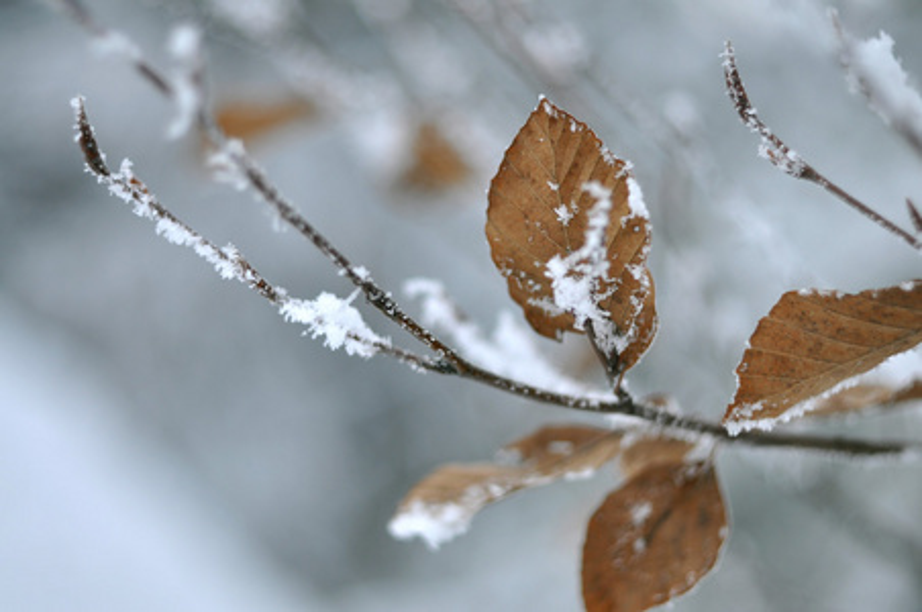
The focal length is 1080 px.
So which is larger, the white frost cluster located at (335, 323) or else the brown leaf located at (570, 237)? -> the brown leaf
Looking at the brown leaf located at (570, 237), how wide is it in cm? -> around 2.9 centimetres
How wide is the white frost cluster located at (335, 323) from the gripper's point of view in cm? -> around 1.2 centimetres
